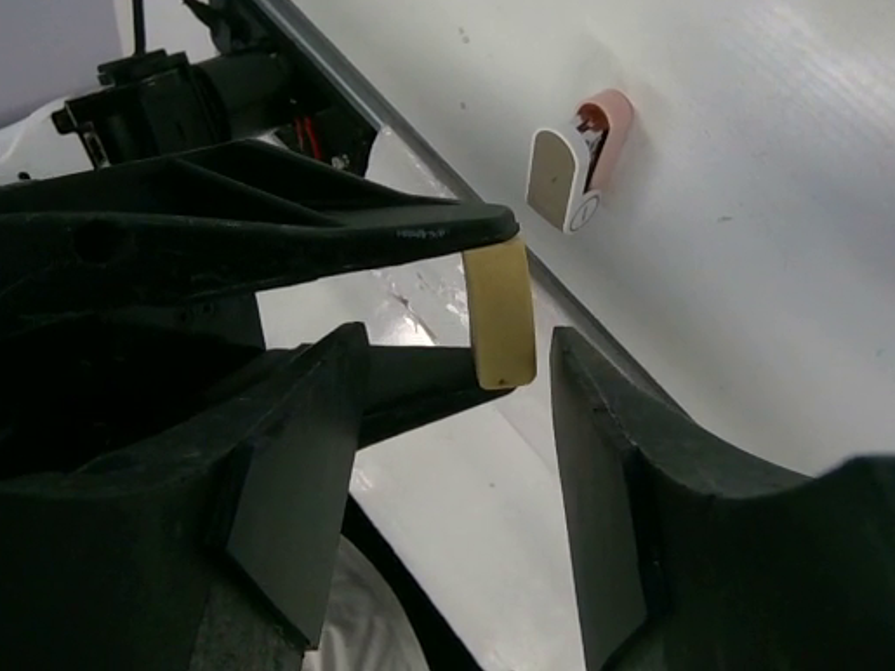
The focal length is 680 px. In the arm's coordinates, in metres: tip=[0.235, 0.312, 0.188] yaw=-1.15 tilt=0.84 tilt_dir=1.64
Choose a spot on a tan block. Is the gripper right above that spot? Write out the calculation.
Tan block: pixel (499, 317)
Going straight down, the gripper lands at: (809, 117)
Error right in the picture ≈ 0.006 m (measured parallel to the ground, though from here the point appears left of the landing spot)
Error up in the picture ≈ 0.006 m (measured parallel to the ground, though from here the point appears below the landing spot)
Picture right, in the arm's axes = (cos(yaw), sin(yaw)) = (cos(-1.15), sin(-1.15)) = (0.408, -0.913)
Picture up, in the arm's axes = (-sin(yaw), cos(yaw)) = (0.913, 0.408)
Move = error right × picture right + error up × picture up = 0.006 × (0.408, -0.913) + 0.006 × (0.913, 0.408) = (0.008, -0.003) m
Target = tip + move = (0.235, 0.312) + (0.008, -0.003) = (0.243, 0.309) m
Length of the move = √(0.008² + (-0.003)²) = 0.009 m
Lined up (within 0.02 m)? 0.009 < 0.02, so yes
